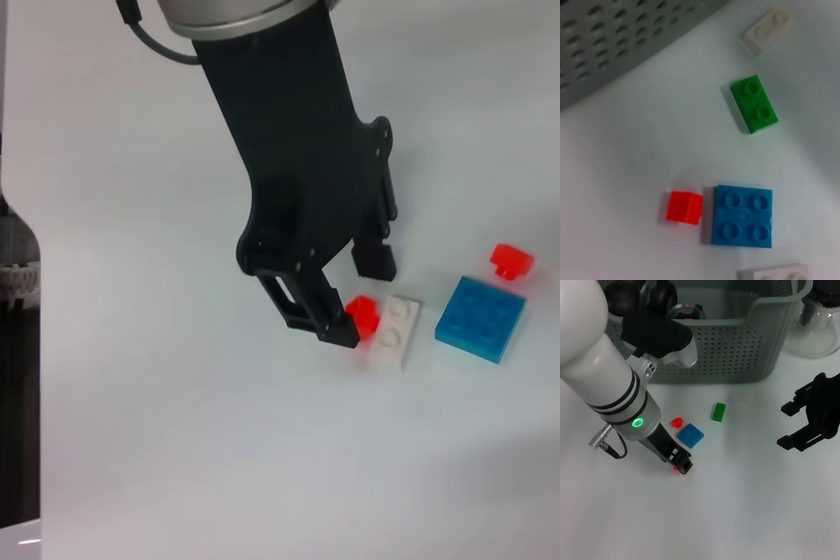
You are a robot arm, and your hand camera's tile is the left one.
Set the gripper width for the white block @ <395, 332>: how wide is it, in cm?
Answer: 1.5 cm
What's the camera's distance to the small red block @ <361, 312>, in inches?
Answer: 12.8 in
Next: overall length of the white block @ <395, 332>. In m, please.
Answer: 0.033 m
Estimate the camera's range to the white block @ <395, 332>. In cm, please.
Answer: 32.4 cm
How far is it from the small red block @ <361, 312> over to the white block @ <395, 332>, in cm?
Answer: 1.8 cm
